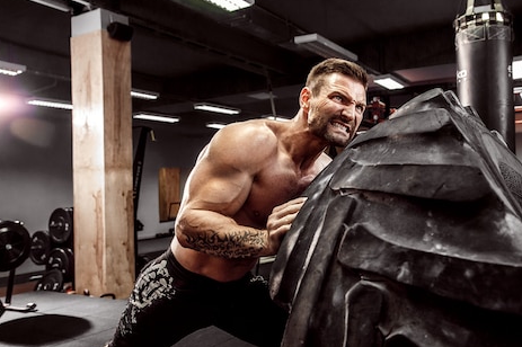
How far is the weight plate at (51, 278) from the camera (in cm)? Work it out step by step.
Edges: (37, 283), (64, 283)
True size ≈ 31.5 cm
Size in the image = 64 − 37 = 27 px
Focal length ≈ 490 px
Depth = focal length × true size ÷ size in the image = 490 × 31.5 ÷ 27 = 571.7 cm
